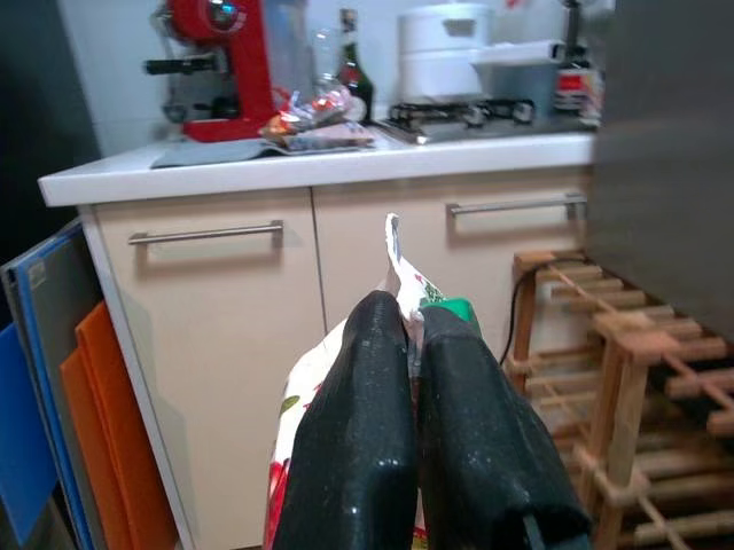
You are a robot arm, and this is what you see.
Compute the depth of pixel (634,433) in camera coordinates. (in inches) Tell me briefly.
The depth of pixel (634,433) is 19.7 inches.
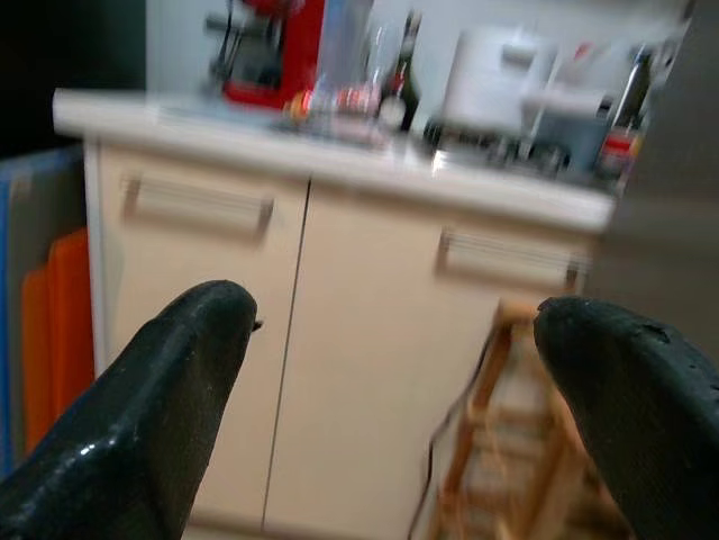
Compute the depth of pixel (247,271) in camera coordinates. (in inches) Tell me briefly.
The depth of pixel (247,271) is 24.8 inches.
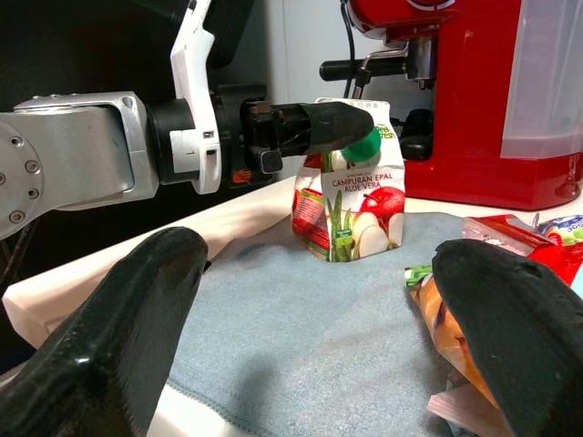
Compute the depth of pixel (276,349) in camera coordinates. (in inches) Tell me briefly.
The depth of pixel (276,349) is 7.2 inches.
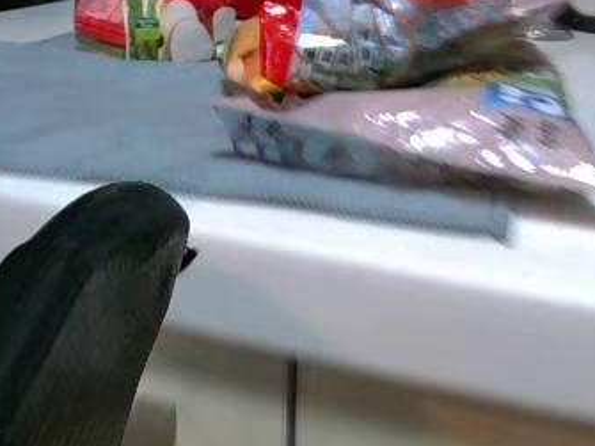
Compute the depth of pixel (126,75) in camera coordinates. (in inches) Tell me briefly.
The depth of pixel (126,75) is 14.3 inches.
